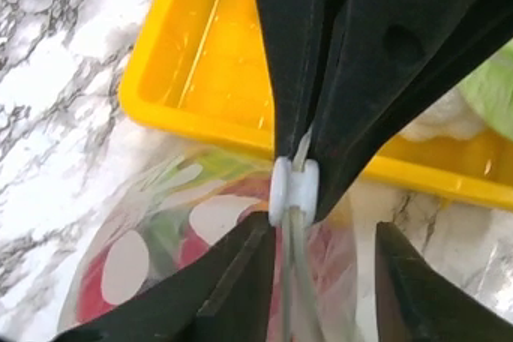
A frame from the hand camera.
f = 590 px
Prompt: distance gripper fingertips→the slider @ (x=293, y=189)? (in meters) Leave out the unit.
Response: 0.019

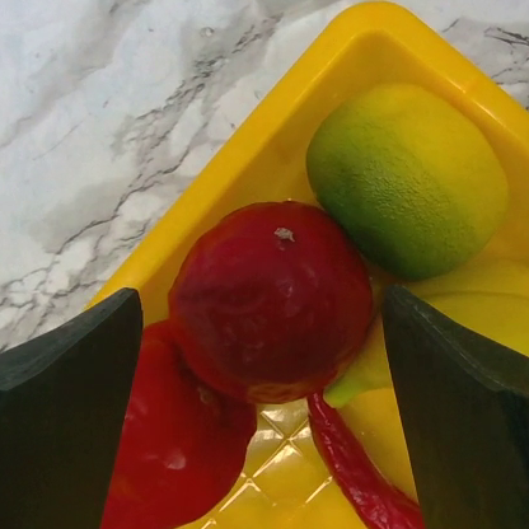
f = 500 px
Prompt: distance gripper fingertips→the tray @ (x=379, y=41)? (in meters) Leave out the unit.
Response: 0.096

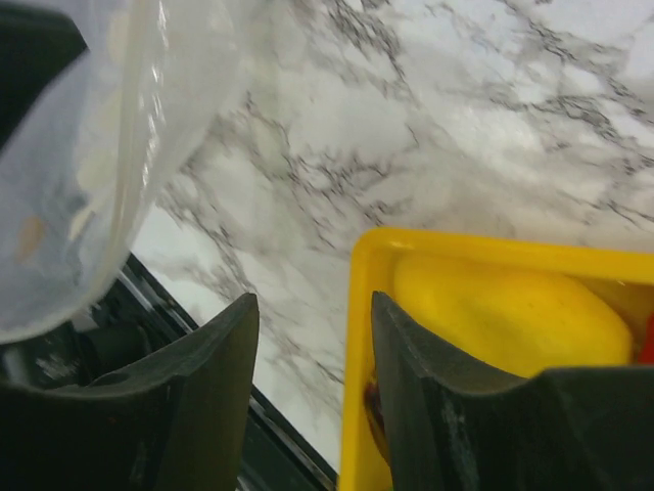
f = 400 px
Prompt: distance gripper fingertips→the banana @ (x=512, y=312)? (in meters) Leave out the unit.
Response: 0.101

